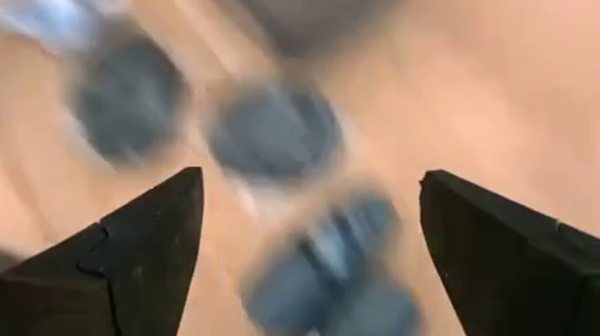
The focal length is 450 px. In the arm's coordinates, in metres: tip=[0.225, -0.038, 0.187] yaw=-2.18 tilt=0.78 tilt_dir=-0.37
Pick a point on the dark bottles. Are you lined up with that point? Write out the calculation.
Dark bottles: at (335, 269)
Where the gripper would land if it went straight down: (351, 251)
Offset right in the image ≈ -0.011 m
Offset up in the image ≈ -0.010 m
Image right, in the arm's axes = (cos(yaw), sin(yaw)) = (cos(-2.18), sin(-2.18)) = (-0.572, -0.820)
Image up, in the arm's axes = (-sin(yaw), cos(yaw)) = (0.820, -0.572)
Move = offset right × image right + offset up × image up = -0.011 × (-0.572, -0.820) + (-0.010) × (0.820, -0.572) = (-0.002, 0.015) m
Target = tip + move = (0.225, -0.038) + (-0.002, 0.015) = (0.223, -0.023) m
Length of the move = √((-0.002)² + 0.015²) = 0.015 m
Lined up (within 0.02 m)? 0.015 < 0.02, so yes
